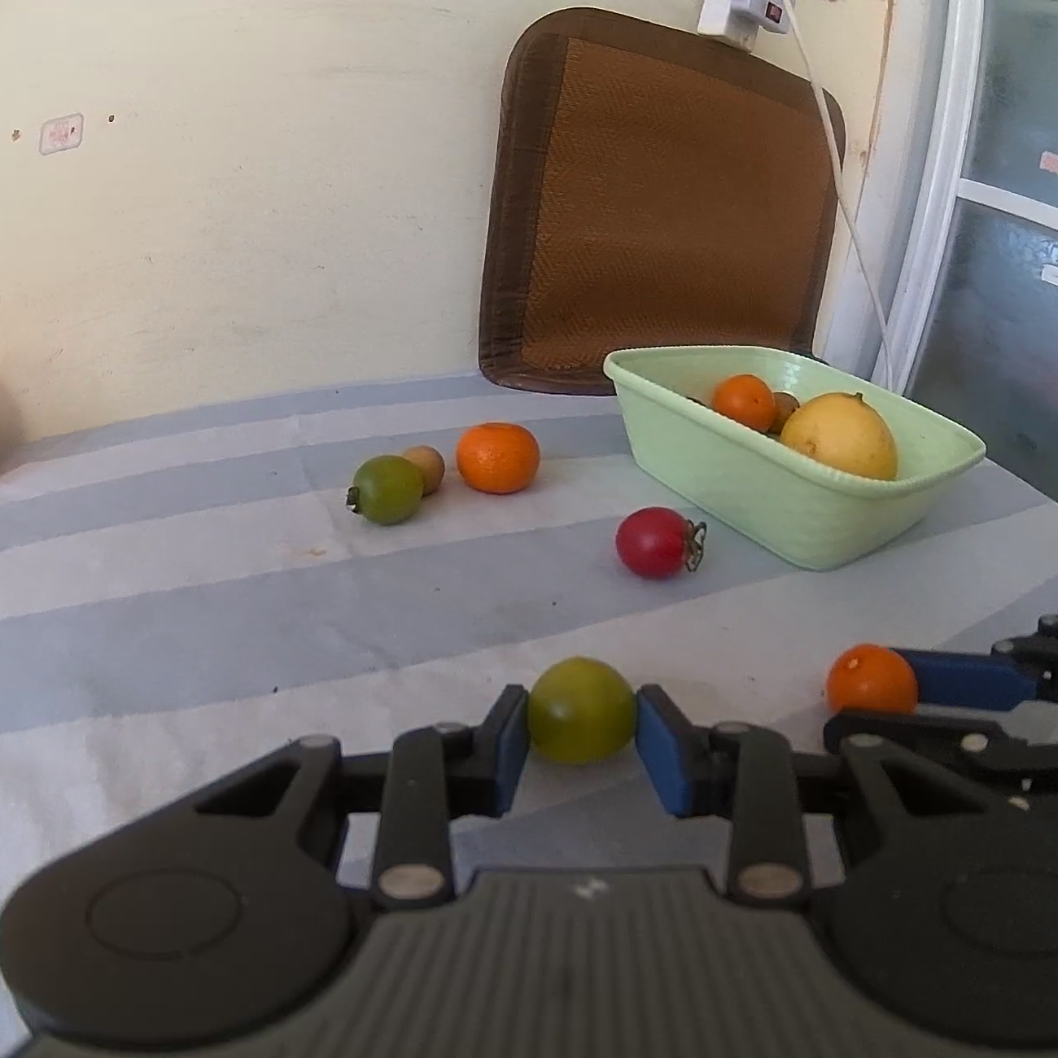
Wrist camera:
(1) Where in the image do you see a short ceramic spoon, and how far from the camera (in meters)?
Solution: no short ceramic spoon in this image
(2) In this image, is the red tomato narrower than 0.023m?
Solution: no
(3) Point to the green basin.
Solution: (746,490)
(4) Does this frame include the yellow citrus?
Solution: yes
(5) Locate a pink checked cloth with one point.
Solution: no pink checked cloth in view
(6) Locate a green fruit with one point.
Solution: (581,711)
